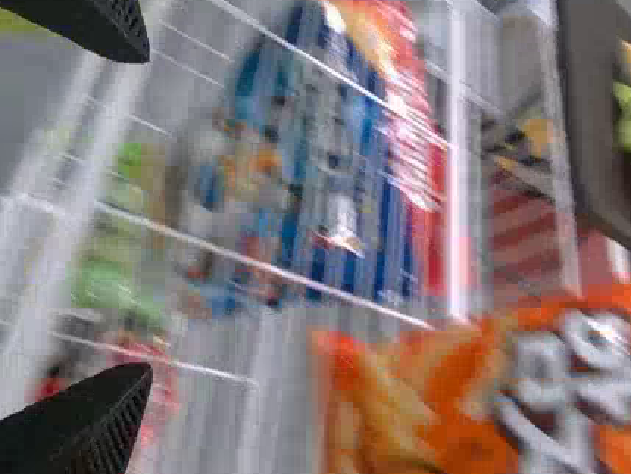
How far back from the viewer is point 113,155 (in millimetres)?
305

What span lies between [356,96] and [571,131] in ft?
2.415

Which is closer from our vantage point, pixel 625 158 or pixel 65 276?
pixel 65 276

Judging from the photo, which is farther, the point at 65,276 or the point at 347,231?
the point at 347,231

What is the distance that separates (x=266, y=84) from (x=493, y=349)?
324 millimetres

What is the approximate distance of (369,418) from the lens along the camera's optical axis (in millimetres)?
281

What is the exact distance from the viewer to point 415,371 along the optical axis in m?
0.277

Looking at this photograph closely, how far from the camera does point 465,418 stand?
25.1 cm

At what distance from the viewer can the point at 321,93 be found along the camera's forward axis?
0.463 meters

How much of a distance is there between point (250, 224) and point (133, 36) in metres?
0.329

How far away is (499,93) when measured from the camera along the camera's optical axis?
2.090 metres

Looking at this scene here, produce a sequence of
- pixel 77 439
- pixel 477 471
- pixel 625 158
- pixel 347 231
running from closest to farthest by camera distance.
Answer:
1. pixel 77 439
2. pixel 477 471
3. pixel 347 231
4. pixel 625 158

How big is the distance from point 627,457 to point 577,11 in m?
1.250

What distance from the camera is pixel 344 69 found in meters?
0.464

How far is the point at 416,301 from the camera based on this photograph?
422 millimetres

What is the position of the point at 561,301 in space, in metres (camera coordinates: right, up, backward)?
(0.113, -0.030, -0.257)

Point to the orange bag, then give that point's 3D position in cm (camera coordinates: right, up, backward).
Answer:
(569, 426), at (10.3, -7.7, -22.9)

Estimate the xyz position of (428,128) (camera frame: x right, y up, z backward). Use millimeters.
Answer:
(94, 90, -472)
